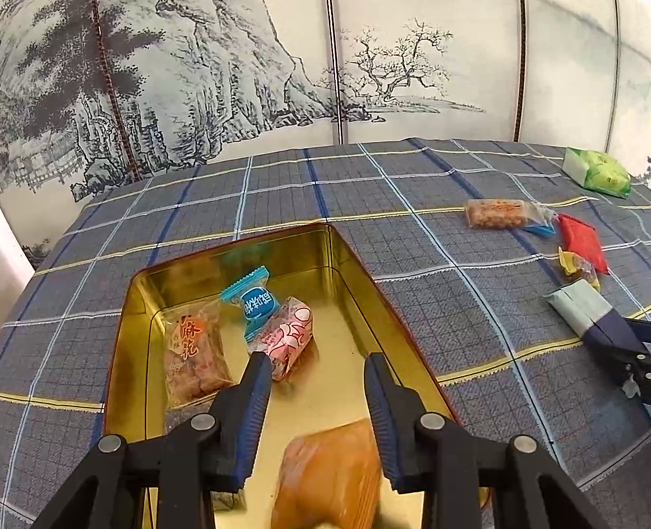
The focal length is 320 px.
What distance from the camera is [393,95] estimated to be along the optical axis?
0.659 m

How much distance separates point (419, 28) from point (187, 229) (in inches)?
25.70

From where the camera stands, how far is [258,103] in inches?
24.65

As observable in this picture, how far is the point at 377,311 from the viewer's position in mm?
205

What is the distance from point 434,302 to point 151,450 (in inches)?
9.17

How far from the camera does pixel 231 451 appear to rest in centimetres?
6.6

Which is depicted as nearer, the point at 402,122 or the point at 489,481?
the point at 489,481

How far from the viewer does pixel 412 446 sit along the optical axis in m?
0.069

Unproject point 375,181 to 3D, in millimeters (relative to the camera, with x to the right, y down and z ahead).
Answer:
(71, -120, 444)

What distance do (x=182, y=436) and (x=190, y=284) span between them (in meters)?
0.208

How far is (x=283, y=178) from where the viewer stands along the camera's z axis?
47.5 centimetres

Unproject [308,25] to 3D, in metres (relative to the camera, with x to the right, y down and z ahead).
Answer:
(-0.032, -0.509, 0.539)

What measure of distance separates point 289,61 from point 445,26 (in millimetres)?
374

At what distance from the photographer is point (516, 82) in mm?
628

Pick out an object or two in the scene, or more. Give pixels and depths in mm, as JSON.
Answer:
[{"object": "gold-lined red toffee tin", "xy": [357, 269], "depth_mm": 226}, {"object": "orange snack packet", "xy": [329, 483], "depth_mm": 130}, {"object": "blue candy", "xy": [253, 301], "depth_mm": 231}, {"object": "painted folding screen", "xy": [269, 57], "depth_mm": 567}, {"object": "brown packet", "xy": [194, 353], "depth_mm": 199}, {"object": "pink packet", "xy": [287, 338], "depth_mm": 196}]

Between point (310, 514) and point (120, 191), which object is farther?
point (120, 191)

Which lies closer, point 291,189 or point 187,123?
point 291,189

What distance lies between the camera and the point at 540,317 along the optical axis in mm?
226
